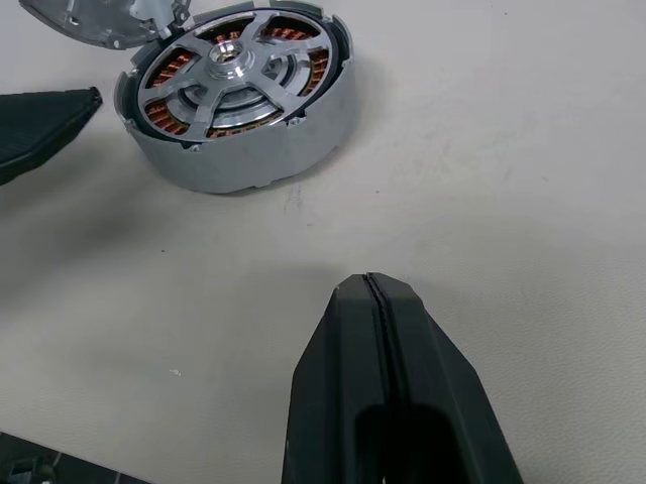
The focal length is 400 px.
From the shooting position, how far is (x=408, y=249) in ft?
0.432

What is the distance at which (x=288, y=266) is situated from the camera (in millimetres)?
135

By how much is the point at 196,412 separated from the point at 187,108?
0.111 m

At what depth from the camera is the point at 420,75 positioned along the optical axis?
174mm

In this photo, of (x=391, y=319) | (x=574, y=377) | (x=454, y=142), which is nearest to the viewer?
(x=391, y=319)

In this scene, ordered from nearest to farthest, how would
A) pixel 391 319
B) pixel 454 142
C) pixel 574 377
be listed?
1. pixel 391 319
2. pixel 574 377
3. pixel 454 142

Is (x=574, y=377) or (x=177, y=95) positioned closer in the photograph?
(x=574, y=377)

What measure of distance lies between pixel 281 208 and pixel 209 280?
0.038 metres

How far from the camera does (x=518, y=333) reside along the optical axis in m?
0.110

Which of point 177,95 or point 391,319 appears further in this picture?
point 177,95

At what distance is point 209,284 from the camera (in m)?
0.135

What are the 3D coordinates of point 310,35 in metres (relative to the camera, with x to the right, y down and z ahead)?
(-0.003, -0.087, 0.167)

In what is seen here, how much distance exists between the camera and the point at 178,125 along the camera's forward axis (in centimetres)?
15.3

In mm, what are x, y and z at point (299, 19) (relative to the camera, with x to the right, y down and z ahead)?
(-8, -94, 168)

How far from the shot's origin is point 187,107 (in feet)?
0.510

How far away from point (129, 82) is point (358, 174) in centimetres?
10.5

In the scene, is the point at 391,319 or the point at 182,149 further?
the point at 182,149

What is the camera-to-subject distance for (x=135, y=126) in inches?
6.06

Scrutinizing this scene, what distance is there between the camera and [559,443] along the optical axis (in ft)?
0.316

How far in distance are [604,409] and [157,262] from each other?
0.465 feet

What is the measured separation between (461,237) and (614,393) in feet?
0.189

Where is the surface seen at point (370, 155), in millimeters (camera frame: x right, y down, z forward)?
(21, -34, 157)
